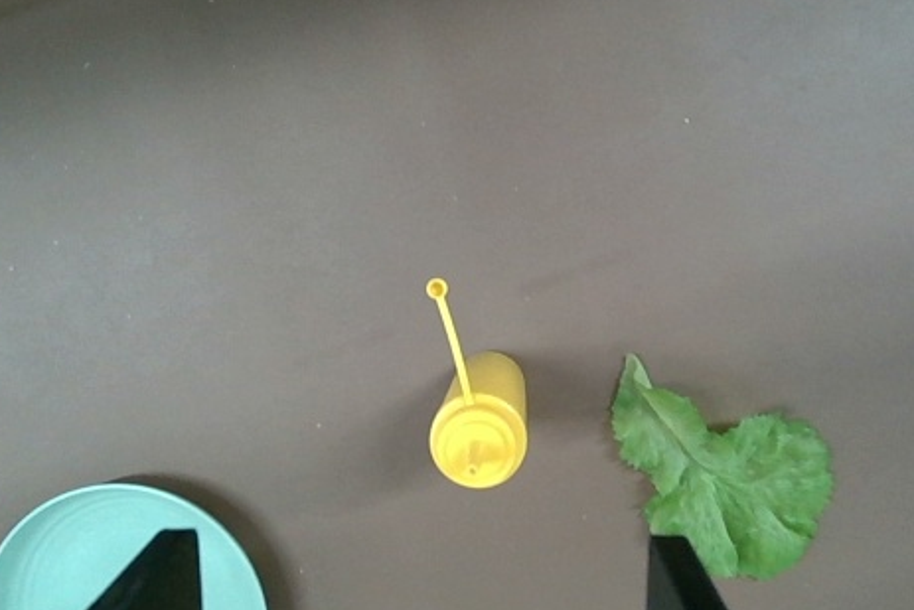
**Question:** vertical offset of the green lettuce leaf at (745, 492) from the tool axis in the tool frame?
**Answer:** You'd move 11.9 centimeters down.

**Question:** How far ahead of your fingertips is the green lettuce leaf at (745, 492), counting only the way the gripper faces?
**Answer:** Roughly 31.5 centimeters.

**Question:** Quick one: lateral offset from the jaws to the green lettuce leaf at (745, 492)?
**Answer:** Something like 18.4 centimeters to the right.

